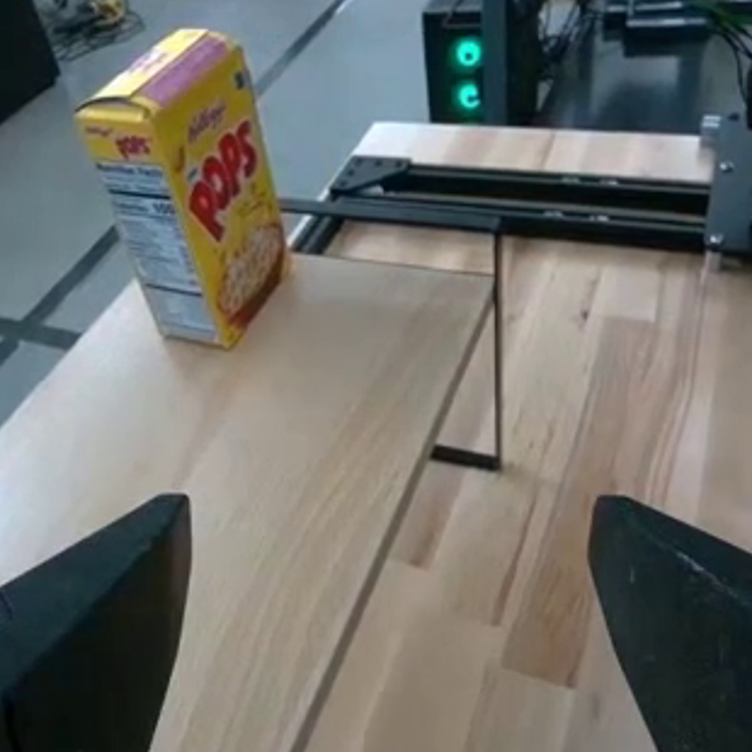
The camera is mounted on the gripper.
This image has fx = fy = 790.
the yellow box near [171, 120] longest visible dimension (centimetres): 13
